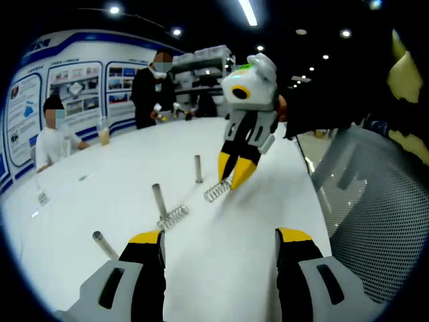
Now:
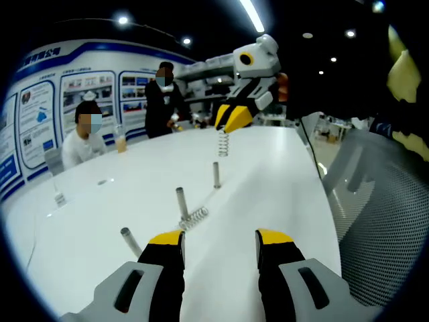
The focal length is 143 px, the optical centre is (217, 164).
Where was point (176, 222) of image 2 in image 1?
[154, 221]
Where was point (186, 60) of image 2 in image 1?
[175, 51]
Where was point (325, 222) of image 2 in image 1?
[315, 222]
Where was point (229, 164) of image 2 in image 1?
[212, 157]
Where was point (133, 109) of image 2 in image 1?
[119, 101]
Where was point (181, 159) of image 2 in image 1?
[164, 152]
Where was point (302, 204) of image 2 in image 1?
[290, 202]
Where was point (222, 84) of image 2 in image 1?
[210, 76]
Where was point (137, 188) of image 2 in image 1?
[117, 184]
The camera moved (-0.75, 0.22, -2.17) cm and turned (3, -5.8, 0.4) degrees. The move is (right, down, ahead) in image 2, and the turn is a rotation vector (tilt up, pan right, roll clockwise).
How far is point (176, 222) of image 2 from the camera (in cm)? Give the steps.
Same point in image 1: (154, 221)
Lens distortion: too large to triangulate
Estimated depth ≈ 21.3 cm
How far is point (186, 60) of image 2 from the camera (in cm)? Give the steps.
Same point in image 1: (175, 51)
Lens distortion: too large to triangulate
Estimated depth ≈ 274.6 cm
